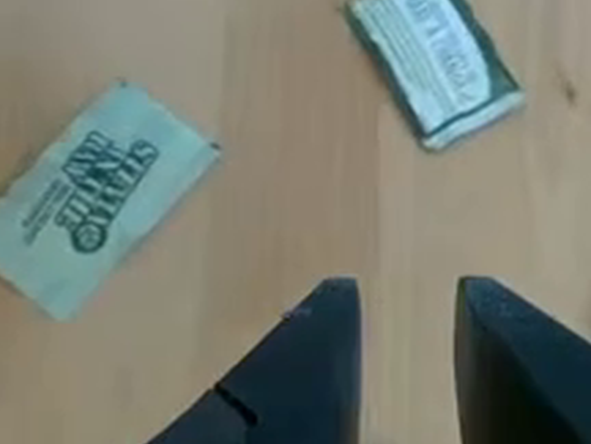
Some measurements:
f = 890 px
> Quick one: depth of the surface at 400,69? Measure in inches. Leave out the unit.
10.2
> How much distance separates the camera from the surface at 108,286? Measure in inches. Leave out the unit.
8.5
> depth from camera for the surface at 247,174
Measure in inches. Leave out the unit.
9.3
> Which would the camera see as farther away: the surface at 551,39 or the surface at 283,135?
surface at 551,39
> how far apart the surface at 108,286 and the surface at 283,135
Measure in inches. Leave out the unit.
2.5
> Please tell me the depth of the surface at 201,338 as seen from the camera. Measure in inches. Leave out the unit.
8.7
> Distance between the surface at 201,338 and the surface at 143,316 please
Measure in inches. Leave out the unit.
0.6
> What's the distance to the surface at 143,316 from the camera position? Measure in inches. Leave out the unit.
8.6
